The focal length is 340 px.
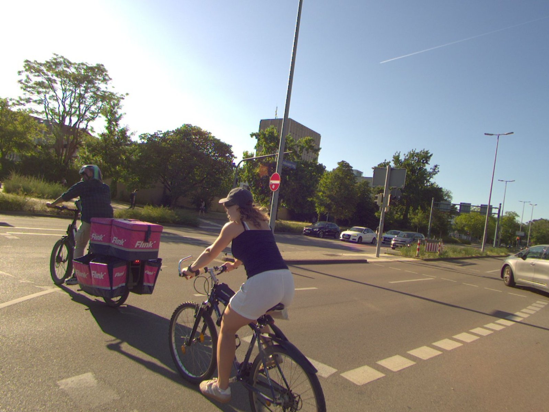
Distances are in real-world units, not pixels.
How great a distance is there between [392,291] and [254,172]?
3709cm

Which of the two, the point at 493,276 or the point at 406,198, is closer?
the point at 493,276

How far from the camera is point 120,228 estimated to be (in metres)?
4.29

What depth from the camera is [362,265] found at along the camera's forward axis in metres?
12.9

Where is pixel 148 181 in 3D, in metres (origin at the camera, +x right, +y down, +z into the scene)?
(-10.49, -1.98, 29.07)

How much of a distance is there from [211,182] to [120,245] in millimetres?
24901

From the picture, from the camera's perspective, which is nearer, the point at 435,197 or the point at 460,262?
the point at 460,262

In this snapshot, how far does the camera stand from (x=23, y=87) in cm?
4486

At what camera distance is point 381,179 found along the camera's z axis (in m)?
17.5

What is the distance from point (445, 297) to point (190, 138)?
27080 millimetres

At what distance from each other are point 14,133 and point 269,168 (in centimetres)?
3477

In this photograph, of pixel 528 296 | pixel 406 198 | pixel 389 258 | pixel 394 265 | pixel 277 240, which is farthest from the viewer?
pixel 406 198

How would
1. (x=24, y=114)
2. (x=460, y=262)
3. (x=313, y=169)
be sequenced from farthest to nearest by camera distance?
(x=24, y=114) > (x=313, y=169) > (x=460, y=262)

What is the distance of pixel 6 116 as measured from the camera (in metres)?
48.3

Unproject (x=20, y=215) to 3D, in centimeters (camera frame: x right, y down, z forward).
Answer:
(-1245, 47, 1735)

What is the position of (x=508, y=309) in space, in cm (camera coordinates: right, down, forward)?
(566, 240, 782)

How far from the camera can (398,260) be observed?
54.2 ft

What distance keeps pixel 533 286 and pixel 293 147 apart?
37.3 metres

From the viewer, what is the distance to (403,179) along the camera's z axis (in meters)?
16.8

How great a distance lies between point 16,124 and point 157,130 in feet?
106

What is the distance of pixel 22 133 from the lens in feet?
156

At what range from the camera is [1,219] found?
14.6m

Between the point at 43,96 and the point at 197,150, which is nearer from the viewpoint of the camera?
the point at 197,150
